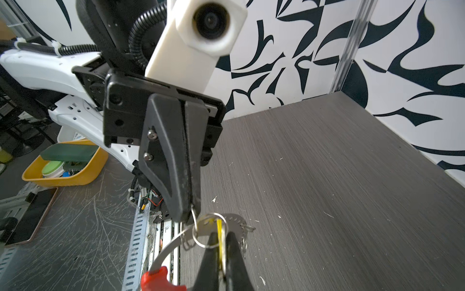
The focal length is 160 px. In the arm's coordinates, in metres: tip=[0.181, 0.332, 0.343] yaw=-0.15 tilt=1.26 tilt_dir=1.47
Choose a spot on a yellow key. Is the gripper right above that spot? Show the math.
Yellow key: at (220, 230)
Where the gripper would land: below the image
Gap right in the image ≈ 0.002 m
Gap up in the image ≈ 0.002 m
Image right, in the arm's axes = (cos(yaw), sin(yaw)) = (cos(-0.15), sin(-0.15)) = (0.989, -0.149)
Image up, in the arm's axes = (-sin(yaw), cos(yaw)) = (0.149, 0.989)
Move = gap right × image right + gap up × image up = 0.002 × (0.989, -0.149) + 0.002 × (0.149, 0.989) = (0.002, 0.002) m
Goal = tip + move = (0.181, 0.332) + (0.002, 0.002) = (0.183, 0.334) m
Length of the move = √(0.002² + 0.002²) = 0.003 m
Lined up (within 0.02 m)? 0.003 < 0.02, so yes
